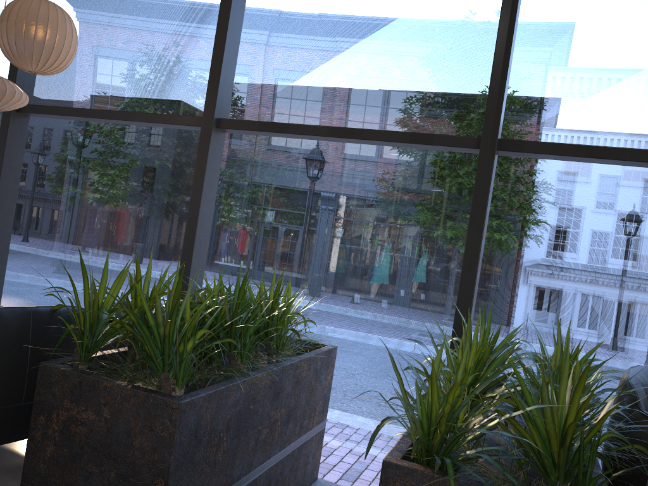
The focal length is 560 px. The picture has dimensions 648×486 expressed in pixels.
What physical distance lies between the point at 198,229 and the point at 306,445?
1.77 metres

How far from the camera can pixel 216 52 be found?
167 inches

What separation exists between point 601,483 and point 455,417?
46 cm

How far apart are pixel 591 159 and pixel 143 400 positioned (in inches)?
112

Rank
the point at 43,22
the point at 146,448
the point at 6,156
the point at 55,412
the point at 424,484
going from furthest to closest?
the point at 6,156
the point at 43,22
the point at 55,412
the point at 146,448
the point at 424,484

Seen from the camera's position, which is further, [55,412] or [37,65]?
[37,65]

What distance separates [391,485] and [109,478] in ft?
3.67

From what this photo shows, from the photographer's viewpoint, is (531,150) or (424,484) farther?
(531,150)

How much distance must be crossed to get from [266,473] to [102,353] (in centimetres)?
112

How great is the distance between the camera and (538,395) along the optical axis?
2446mm

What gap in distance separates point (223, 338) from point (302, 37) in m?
2.58

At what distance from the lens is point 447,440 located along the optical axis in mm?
2085

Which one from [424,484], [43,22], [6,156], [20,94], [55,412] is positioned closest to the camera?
[424,484]

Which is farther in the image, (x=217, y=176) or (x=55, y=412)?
(x=217, y=176)

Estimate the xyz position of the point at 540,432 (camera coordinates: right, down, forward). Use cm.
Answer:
(71, 62, 185)

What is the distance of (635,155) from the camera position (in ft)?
10.8

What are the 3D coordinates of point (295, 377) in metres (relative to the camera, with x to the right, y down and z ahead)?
(-0.16, 0.75, 3.14)

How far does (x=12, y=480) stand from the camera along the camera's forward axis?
7.88 ft

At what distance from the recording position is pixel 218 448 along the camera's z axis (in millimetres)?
2400

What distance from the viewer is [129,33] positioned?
189 inches

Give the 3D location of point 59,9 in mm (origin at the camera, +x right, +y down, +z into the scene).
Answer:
(-1686, -1492, 3581)

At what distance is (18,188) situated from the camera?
5.12 m

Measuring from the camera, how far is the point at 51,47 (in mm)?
3511
